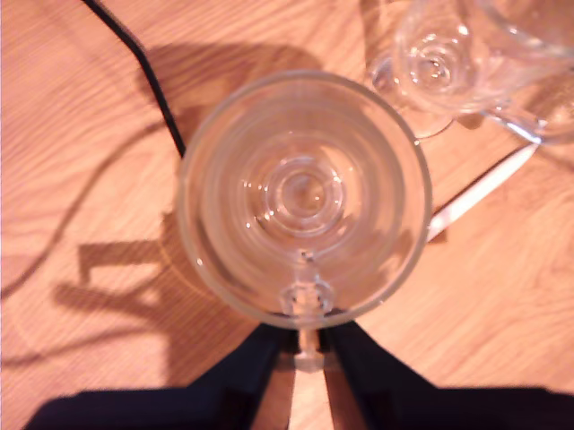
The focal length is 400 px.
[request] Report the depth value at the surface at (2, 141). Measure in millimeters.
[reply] ~204 millimeters.
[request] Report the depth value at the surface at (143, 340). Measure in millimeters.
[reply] ~204 millimeters.
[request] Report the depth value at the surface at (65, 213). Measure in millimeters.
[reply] ~205 millimeters.
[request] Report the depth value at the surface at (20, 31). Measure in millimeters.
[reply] ~209 millimeters.
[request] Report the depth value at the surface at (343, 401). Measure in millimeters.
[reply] ~93 millimeters.
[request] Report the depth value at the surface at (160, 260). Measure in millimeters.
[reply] ~207 millimeters.
